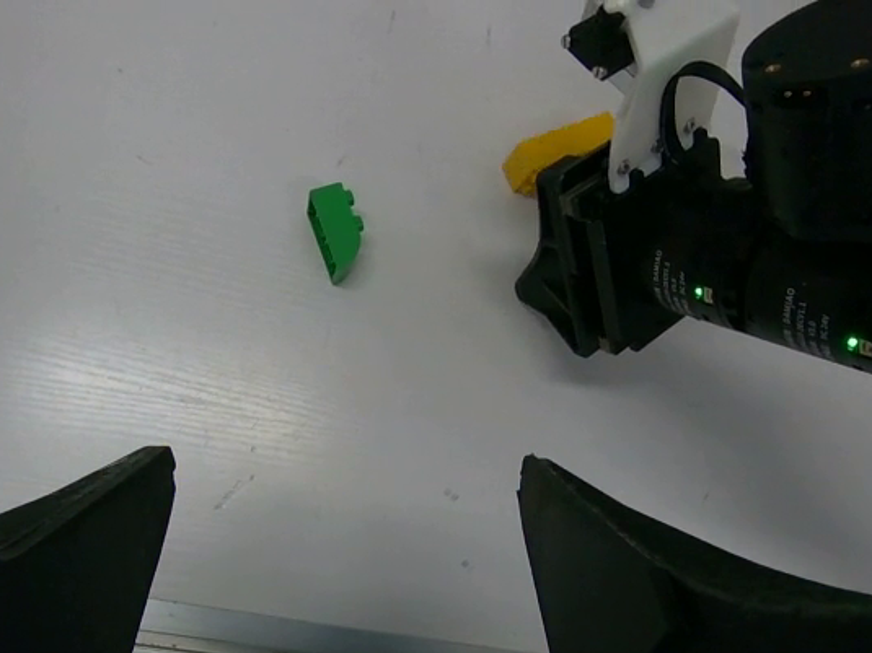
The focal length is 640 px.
Q1. How long is the green lego at (338,227) in actual size, in cm? A rough figure will do. Spell it out.
A1. Five centimetres

Q2. How wide does the hand have to open to take the green lego at (338,227), in cm? A rough figure will do. Spell it out.
A2. Three centimetres

Q3. Tell me how far into the scene the smaller yellow lego at (519,162) sits, measured from the camera. Measure in cm. A rough figure will do. Spell it out.
A3. Thirty-nine centimetres

